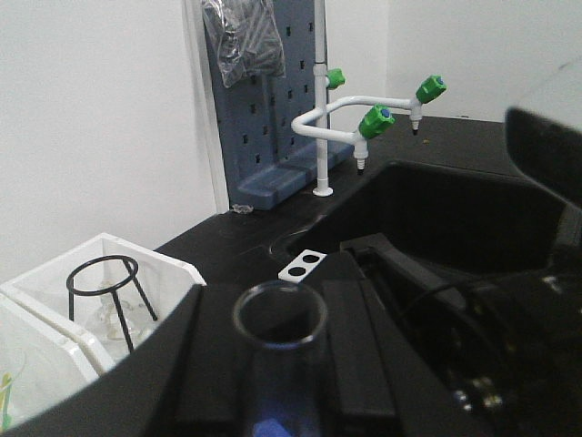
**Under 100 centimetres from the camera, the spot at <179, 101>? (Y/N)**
Y.

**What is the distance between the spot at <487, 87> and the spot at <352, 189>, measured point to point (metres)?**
~0.648 metres

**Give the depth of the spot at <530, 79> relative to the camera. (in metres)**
Its depth is about 1.280 metres.

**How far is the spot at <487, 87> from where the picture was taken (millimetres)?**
It's 1355 millimetres away.

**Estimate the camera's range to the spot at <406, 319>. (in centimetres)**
It's 20.3 centimetres away.

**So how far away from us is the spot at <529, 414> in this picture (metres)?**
The depth is 0.154 metres.

